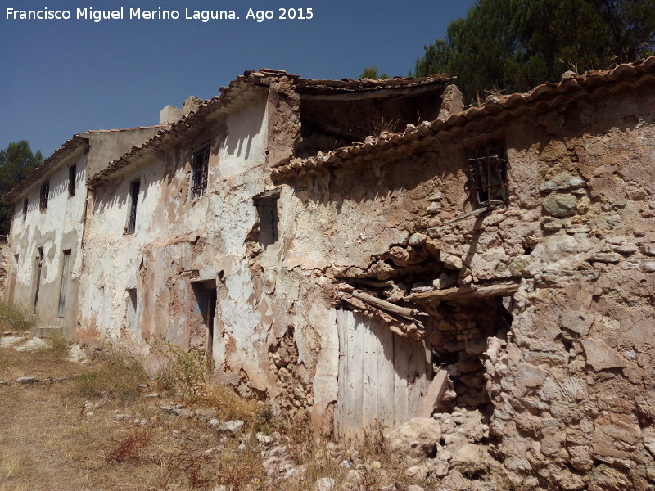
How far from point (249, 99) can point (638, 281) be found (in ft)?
20.6

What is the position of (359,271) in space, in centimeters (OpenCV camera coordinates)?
(39, 32, 611)

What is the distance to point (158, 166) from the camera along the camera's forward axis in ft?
36.2

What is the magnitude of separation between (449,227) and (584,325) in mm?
1619

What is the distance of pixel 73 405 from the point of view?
7.77m

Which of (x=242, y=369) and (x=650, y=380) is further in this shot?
(x=242, y=369)

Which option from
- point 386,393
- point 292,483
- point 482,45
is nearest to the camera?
point 292,483

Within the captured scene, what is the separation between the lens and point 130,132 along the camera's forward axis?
14.6 m

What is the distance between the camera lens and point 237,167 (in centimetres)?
833

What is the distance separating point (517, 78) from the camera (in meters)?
11.4

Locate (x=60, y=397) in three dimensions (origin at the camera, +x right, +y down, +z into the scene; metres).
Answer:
(-4.49, 2.55, 8.29)

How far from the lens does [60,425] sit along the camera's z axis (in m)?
6.80

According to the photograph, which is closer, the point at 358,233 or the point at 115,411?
the point at 358,233

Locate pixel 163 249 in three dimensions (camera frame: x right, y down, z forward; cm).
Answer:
(-331, 7, 994)

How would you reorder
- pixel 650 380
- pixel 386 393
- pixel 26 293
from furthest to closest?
pixel 26 293
pixel 386 393
pixel 650 380

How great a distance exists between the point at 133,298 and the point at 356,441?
741 cm

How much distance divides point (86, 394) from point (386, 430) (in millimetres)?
5484

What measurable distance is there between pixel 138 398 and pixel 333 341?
403 cm

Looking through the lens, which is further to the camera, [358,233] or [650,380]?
[358,233]

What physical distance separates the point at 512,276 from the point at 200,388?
17.4 ft

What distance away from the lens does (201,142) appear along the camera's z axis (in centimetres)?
946

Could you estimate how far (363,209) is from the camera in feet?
20.3

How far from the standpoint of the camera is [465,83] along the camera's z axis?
12.6 m
